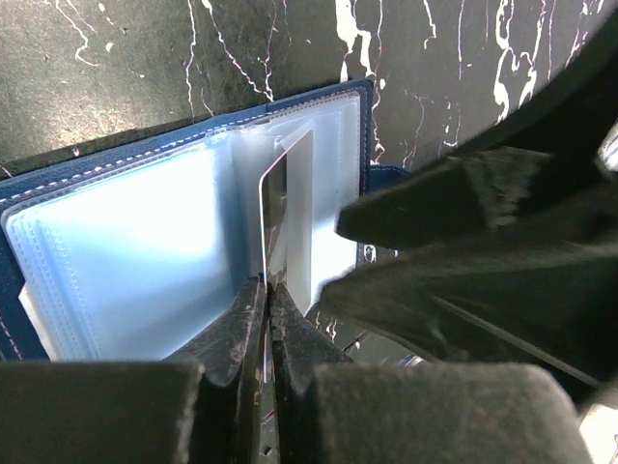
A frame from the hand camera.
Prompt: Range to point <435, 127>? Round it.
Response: 24 cm.

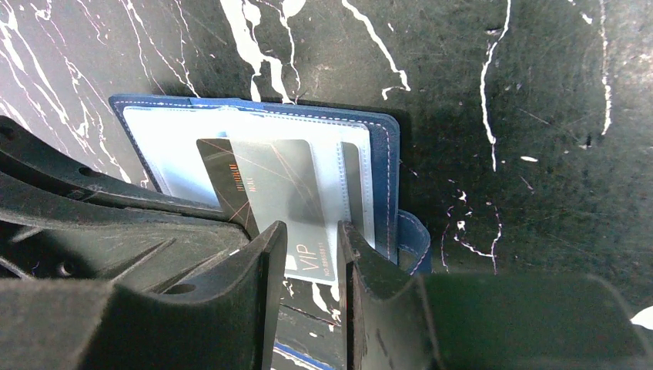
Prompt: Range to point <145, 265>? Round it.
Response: 16 cm.

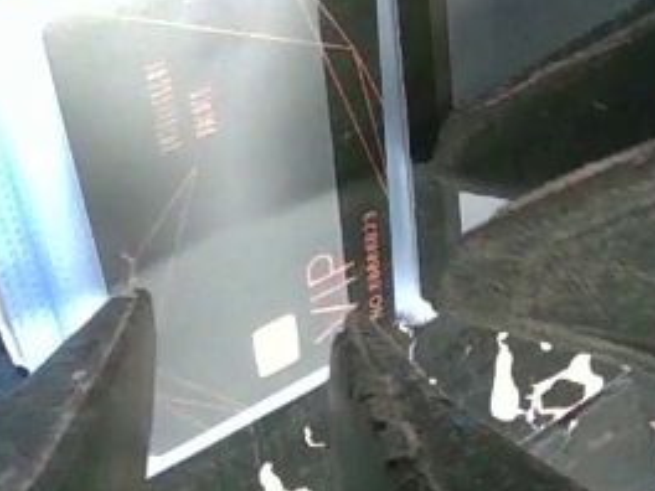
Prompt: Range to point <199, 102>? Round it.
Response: 16 cm.

